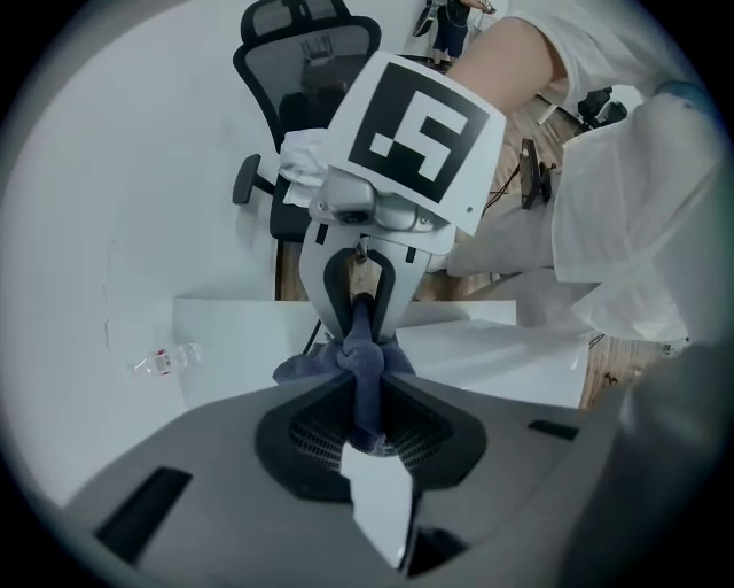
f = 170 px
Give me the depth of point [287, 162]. 60.7 centimetres
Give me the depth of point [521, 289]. 35.0 centimetres
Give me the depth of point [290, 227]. 68.1 centimetres
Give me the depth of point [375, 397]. 9.1 centimetres
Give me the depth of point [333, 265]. 13.2 centimetres
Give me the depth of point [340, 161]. 7.1 centimetres
